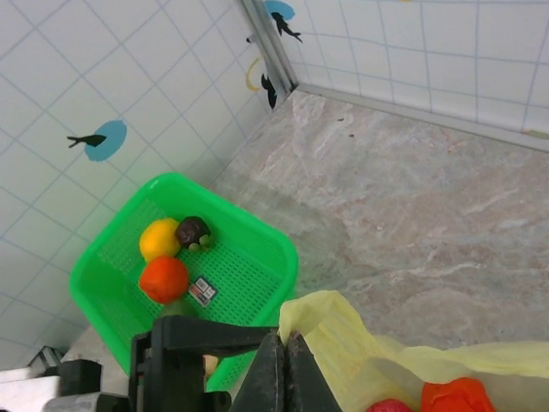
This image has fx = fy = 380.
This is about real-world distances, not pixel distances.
point-to-point distance the point at [103, 402]–the point at [80, 257]: 558 millimeters
point-to-point distance the point at [435, 281]–the point at [530, 261]: 111 millimeters
point-to-point distance the point at [41, 175]–the point at [345, 170]: 492 millimeters
sensor-to-point at [530, 261] distance: 457 millimeters
the point at [435, 281] range from camera: 489 millimeters
viewer distance to the point at [103, 402]: 160 millimeters
